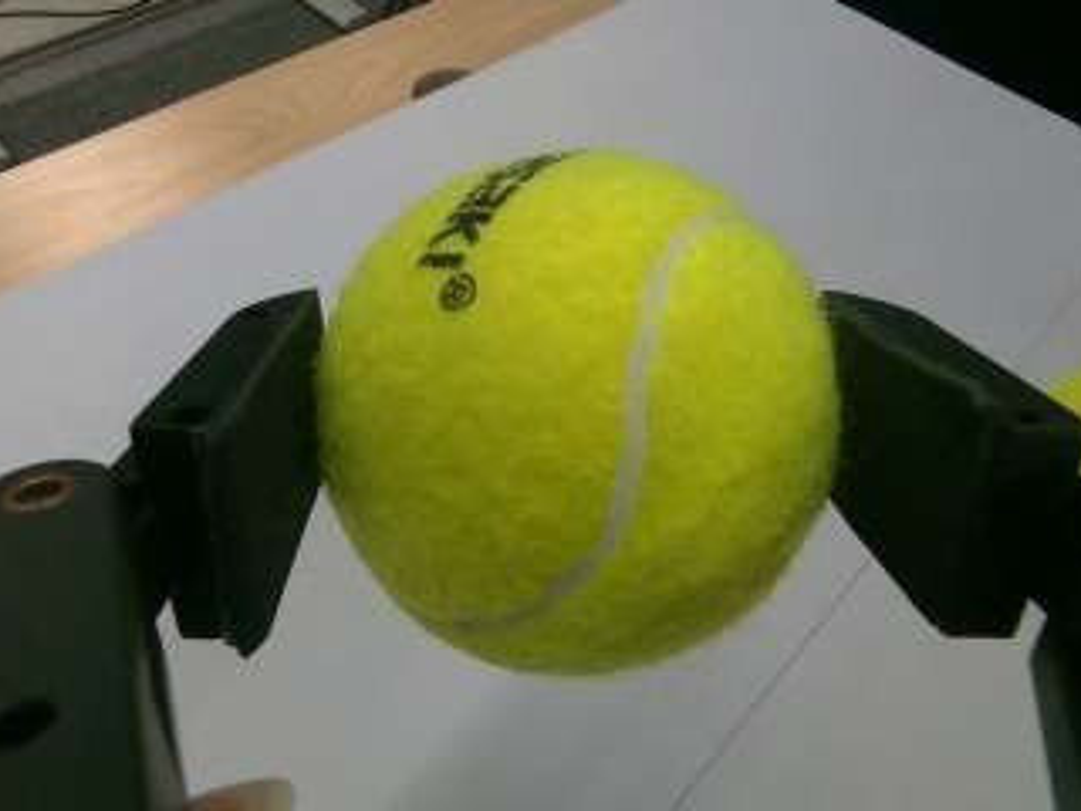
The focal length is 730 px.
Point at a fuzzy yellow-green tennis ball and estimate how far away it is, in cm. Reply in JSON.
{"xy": [575, 390], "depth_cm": 7.8}
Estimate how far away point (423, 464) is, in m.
0.08
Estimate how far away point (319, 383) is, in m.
0.10
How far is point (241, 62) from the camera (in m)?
1.54
